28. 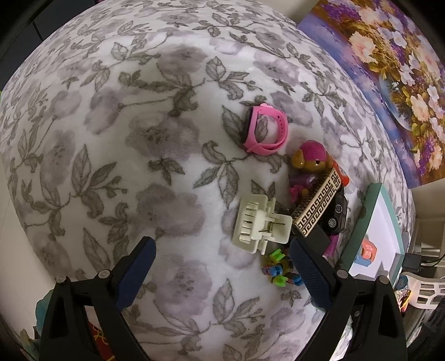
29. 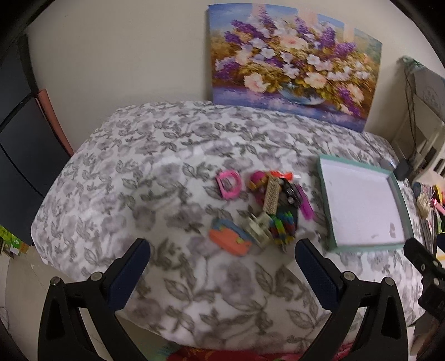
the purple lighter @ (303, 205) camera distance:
31 cm
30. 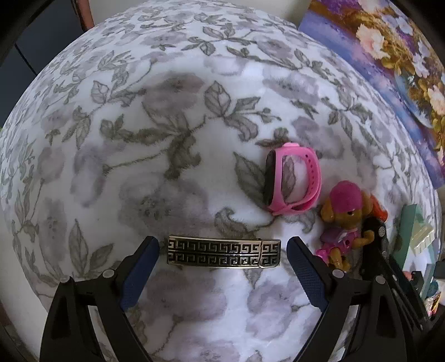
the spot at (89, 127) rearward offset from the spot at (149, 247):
4 cm
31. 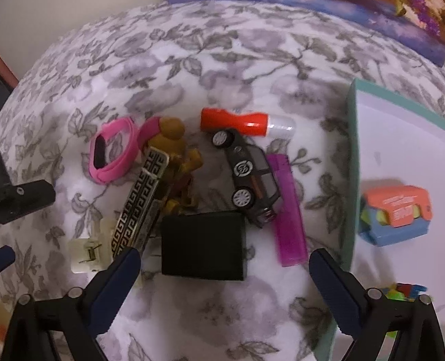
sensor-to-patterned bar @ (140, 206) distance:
12 cm
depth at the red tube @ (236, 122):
15 cm
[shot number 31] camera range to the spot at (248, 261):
14 cm
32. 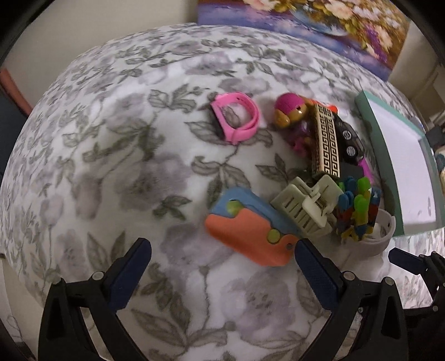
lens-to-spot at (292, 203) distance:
13 cm
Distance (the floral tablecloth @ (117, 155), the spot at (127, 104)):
8 cm
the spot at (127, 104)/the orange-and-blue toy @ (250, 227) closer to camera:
the orange-and-blue toy @ (250, 227)
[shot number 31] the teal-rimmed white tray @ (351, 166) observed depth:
14 cm
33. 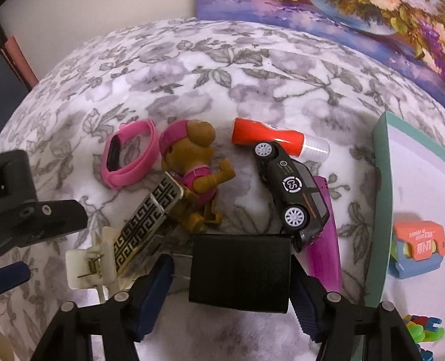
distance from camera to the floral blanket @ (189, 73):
22 cm
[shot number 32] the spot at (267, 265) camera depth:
12 cm
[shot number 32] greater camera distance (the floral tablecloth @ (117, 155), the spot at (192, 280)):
the floral tablecloth @ (117, 155)
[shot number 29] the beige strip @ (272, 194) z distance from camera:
29 cm
